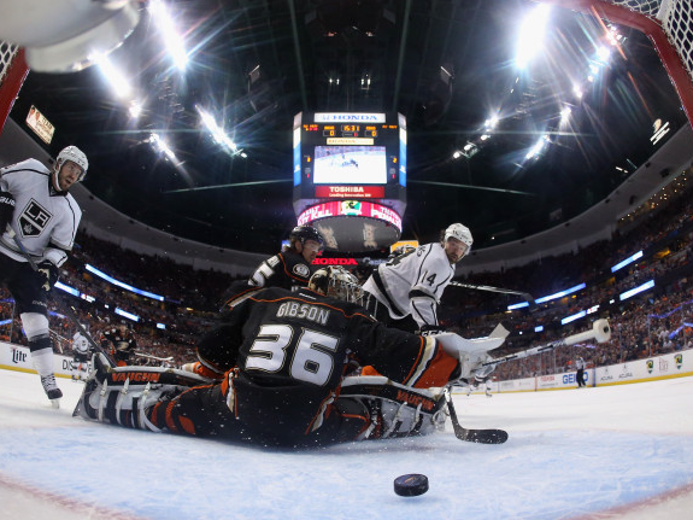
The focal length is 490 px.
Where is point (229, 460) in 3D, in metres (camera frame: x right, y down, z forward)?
(-0.43, 0.73, 1.80)

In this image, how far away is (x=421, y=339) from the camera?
216 centimetres

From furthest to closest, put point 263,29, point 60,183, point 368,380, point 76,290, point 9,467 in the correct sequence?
point 76,290, point 263,29, point 60,183, point 368,380, point 9,467

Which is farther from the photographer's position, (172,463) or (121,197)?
(121,197)

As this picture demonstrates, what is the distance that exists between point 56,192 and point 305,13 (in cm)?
1219

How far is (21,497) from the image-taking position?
42.6 inches

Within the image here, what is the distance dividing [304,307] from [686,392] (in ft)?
14.4

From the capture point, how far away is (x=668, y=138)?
15572 mm

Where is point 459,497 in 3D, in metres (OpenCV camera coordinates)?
(0.30, 0.63, 1.31)

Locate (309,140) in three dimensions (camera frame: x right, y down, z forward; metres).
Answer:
(-1.08, -3.43, 14.13)

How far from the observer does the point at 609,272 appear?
63.8 ft

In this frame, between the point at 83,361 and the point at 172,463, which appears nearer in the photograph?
the point at 172,463

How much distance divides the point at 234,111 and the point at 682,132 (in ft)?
47.9

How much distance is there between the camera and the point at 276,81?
53.9 ft

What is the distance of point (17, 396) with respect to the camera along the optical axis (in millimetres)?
3742

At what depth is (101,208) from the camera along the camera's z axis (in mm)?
20670

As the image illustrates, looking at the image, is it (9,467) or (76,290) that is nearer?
(9,467)

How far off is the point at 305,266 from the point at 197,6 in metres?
12.0

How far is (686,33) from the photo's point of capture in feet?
5.14

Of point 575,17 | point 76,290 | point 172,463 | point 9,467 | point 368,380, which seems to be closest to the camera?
point 9,467

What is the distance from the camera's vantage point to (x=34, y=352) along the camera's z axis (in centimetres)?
340

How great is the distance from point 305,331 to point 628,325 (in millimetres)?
12496

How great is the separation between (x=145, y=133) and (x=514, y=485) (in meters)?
19.1
